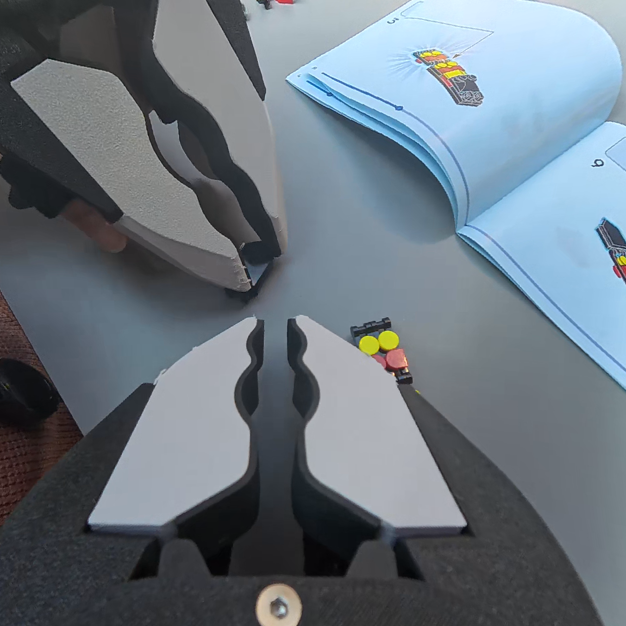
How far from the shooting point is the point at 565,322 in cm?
16.8

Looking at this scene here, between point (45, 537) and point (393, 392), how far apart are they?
0.076m

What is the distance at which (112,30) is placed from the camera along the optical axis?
0.425 feet

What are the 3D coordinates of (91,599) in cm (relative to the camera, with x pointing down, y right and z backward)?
(4.1, -3.1, -4.6)

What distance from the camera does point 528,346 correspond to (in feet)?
0.535

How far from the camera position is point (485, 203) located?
0.605 feet

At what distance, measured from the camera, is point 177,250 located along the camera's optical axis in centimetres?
13.0

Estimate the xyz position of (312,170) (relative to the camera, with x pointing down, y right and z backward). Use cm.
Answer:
(-6.9, -0.2, -19.5)

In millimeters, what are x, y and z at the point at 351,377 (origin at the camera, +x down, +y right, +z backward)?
(18, 9, -97)

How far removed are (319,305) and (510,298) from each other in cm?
8.2

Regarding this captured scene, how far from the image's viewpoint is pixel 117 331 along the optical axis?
0.511 ft

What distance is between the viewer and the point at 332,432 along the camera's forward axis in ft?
0.261

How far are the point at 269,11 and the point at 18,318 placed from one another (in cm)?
22.3

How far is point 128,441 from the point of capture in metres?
0.072

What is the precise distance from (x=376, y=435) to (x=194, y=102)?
0.120 m

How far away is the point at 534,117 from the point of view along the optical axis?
18.3 cm

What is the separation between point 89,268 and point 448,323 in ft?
0.536

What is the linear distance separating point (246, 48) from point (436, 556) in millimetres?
158
